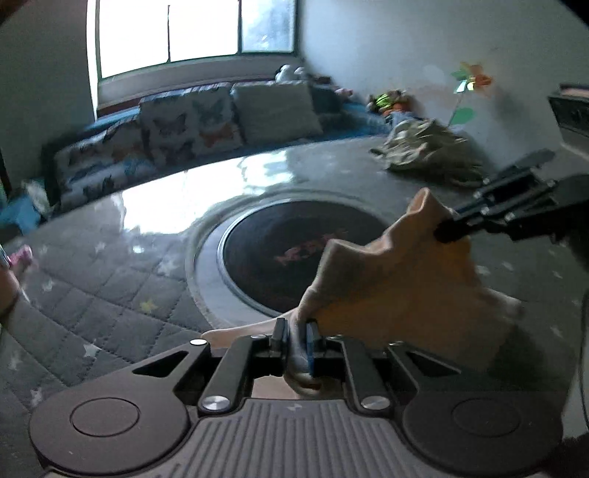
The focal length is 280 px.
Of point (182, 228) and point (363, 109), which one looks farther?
point (363, 109)

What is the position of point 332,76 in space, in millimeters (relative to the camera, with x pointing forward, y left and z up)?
(2212, -348, 1779)

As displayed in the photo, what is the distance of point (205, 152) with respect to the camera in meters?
1.560

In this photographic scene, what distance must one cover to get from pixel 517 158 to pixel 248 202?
1.707 meters

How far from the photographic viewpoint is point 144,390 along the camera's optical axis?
5.9 centimetres

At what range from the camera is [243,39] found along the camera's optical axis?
81.08 inches

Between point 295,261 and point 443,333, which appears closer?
point 443,333

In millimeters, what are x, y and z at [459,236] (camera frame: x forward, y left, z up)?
(194, -133, 18)

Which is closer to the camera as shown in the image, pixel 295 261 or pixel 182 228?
pixel 295 261

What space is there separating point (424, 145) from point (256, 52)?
8.580 feet

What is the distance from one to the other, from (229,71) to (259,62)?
1.128 ft

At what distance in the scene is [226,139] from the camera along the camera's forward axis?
161.4 cm

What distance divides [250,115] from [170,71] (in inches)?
41.16

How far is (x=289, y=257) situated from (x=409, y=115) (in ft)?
6.043

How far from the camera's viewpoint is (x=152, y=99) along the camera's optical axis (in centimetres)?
130.5

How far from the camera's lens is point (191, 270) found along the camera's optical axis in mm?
290

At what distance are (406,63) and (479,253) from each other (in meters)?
1.976

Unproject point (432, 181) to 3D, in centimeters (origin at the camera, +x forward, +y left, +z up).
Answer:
(51.3, -28.9, 16.5)

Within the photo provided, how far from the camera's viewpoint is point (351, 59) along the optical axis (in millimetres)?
1934

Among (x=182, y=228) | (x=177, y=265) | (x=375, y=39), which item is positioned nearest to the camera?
(x=177, y=265)

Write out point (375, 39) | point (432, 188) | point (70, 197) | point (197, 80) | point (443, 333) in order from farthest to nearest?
point (197, 80)
point (375, 39)
point (70, 197)
point (432, 188)
point (443, 333)

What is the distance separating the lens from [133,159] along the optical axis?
133.3 centimetres

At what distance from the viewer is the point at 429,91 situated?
59.48 inches
